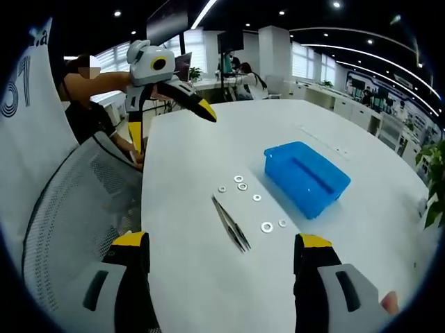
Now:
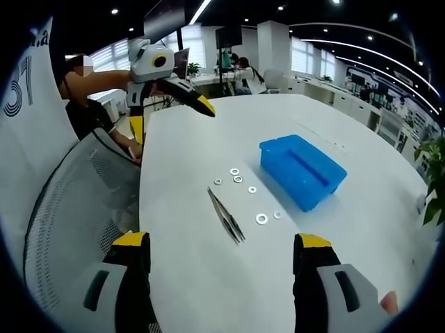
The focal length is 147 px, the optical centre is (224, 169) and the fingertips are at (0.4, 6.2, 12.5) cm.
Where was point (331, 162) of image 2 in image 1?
[335, 169]
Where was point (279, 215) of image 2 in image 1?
[284, 223]
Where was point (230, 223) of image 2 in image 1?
[235, 232]
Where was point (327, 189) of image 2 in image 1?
[331, 196]
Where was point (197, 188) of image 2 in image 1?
[201, 195]
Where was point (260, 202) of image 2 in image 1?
[265, 210]
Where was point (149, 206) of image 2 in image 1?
[151, 213]
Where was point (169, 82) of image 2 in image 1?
[169, 85]
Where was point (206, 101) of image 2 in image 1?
[208, 106]
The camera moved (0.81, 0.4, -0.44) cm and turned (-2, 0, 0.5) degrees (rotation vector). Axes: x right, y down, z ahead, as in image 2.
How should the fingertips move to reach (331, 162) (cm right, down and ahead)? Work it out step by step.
Match in image 1: (335, 169)
Lens distortion: too large to triangulate
Depth ≈ 24.8 cm
Right of the camera ≈ 22.4 cm
Down from the camera ≈ -1.5 cm
From the fingertips = (right, down, depth) - fingertips = (22.4, -1.5, 24.8) - (0.4, 6.2, 12.5) = (22.0, -7.7, 12.3) cm
Would closing now pinch that exact spot? no
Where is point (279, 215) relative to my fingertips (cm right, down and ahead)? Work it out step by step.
Match in image 1: (284, 223)
Lens distortion: too large to triangulate
Depth ≈ 22.7 cm
Right of the camera ≈ 9.3 cm
Down from the camera ≈ 7.7 cm
From the fingertips = (right, down, depth) - fingertips = (9.3, 7.7, 22.7) - (0.4, 6.2, 12.5) = (8.9, 1.5, 10.2) cm
Would closing now pinch that exact spot? no
